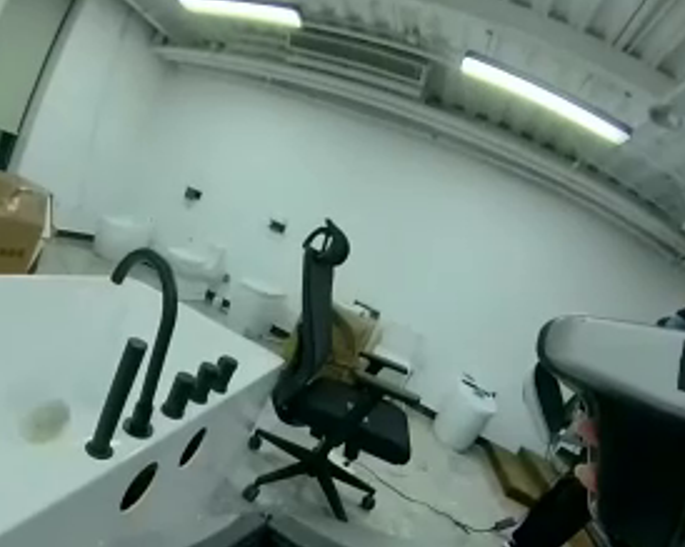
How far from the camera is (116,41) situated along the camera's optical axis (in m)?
3.54

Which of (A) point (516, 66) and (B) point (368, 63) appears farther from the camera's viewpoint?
(B) point (368, 63)

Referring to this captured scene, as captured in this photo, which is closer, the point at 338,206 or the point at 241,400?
the point at 241,400

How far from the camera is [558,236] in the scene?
368.6 centimetres

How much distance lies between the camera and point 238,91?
423.7 cm

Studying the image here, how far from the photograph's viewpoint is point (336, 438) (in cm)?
128.0

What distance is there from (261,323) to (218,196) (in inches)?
65.93

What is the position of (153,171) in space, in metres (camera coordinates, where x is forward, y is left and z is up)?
(4.355, 2.310, 1.359)

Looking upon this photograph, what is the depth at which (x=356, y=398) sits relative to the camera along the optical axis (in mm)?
1626

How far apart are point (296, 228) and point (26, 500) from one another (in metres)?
3.83

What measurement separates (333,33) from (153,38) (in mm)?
2448

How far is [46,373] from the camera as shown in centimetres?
95.9

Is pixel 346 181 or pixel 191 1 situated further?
pixel 346 181

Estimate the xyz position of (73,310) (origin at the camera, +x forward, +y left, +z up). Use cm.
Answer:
(108.3, 91.1, -10.6)

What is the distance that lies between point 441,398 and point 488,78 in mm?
2852

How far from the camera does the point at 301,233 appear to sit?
13.253 ft

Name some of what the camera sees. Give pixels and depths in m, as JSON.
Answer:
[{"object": "faucet", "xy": [166, 318], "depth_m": 0.528}]

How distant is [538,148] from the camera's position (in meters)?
3.62
